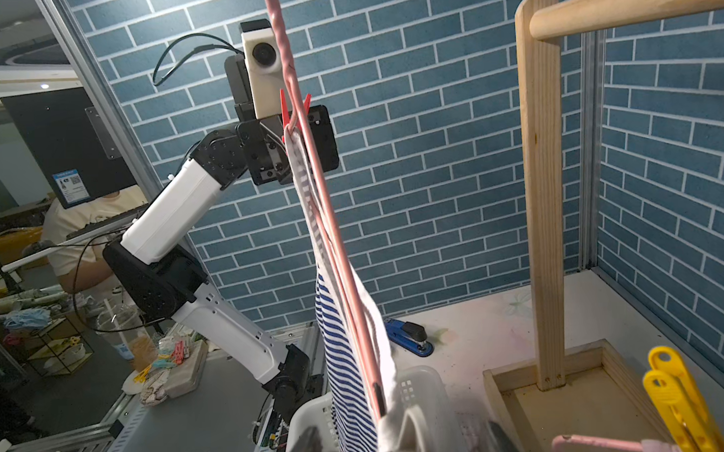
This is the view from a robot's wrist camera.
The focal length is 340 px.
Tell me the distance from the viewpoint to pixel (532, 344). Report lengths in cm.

68.4 cm.

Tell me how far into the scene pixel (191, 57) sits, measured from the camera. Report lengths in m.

About 0.734 m.

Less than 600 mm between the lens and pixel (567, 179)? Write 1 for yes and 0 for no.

0

